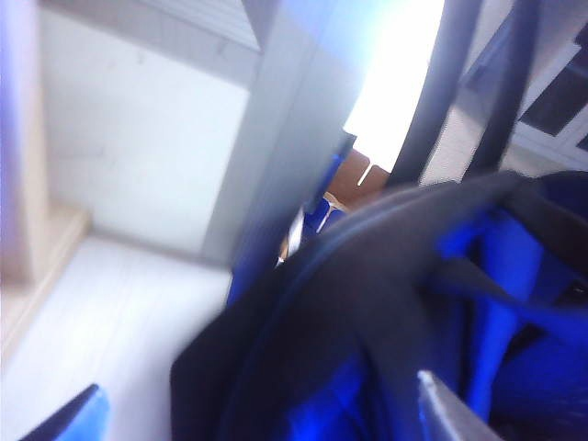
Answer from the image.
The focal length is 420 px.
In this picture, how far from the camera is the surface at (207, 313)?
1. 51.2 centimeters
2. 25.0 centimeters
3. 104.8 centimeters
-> 2. 25.0 centimeters
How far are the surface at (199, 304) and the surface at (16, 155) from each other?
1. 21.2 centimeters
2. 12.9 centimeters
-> 2. 12.9 centimeters
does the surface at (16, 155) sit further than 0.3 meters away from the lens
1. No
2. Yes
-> 1. No
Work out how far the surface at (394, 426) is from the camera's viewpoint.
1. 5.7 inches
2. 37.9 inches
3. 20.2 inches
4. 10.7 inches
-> 1. 5.7 inches
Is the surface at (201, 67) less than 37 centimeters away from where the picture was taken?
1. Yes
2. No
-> 1. Yes
